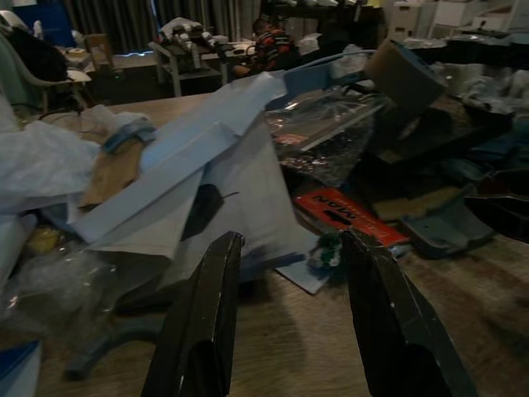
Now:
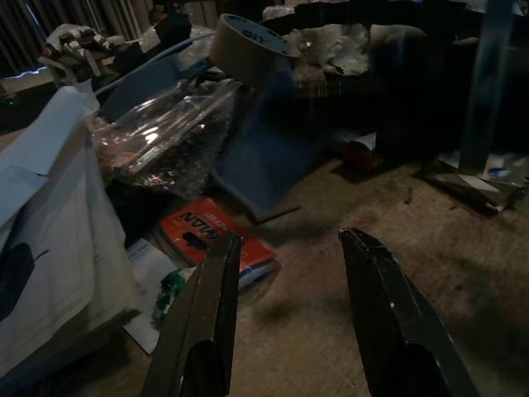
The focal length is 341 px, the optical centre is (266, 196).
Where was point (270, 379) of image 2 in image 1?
hidden
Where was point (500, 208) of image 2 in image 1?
out of view
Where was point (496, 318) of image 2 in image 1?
out of view
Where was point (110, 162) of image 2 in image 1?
[279, 139]
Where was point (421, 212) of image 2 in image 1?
out of view
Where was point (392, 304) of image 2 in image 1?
on the gripper
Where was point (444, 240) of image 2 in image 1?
out of view
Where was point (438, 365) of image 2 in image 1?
on the gripper
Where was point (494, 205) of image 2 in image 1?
out of view
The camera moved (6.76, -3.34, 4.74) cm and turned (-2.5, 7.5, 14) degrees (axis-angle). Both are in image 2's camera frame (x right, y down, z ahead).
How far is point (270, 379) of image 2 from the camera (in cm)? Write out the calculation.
In image 1: hidden, so can't triangulate
Depth by eye ≈ 15.6 cm
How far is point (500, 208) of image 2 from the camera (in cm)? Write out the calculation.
In image 1: out of view, so can't triangulate
Depth by eye ≈ 22.4 cm
